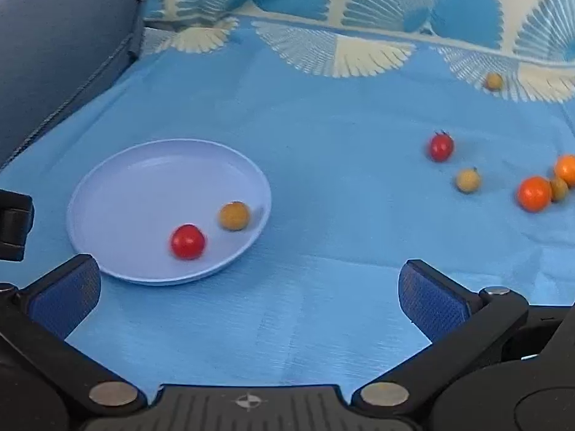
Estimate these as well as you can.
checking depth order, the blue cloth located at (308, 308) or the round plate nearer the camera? The blue cloth is nearer.
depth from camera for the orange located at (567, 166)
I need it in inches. About 16.6 inches from the camera.
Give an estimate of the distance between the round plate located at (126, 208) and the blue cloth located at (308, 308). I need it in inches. I'd say 7.8 inches.
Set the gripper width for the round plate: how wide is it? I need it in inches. Around 7.4 inches across.
